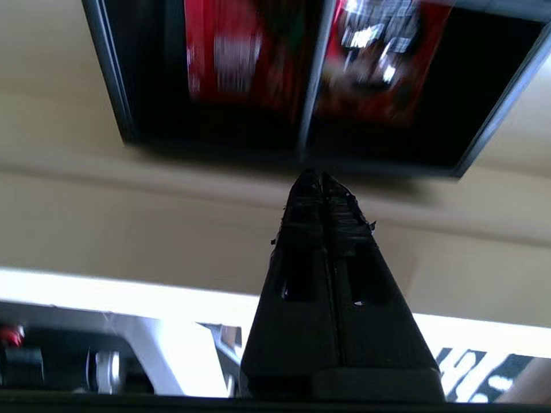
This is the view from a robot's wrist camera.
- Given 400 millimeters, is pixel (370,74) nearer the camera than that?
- yes
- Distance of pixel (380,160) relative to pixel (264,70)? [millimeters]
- approx. 77 millimeters
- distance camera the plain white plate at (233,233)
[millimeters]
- No plain white plate in view, so I can't say.
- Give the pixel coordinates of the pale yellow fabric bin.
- I can't tell, because I don't see any pale yellow fabric bin.
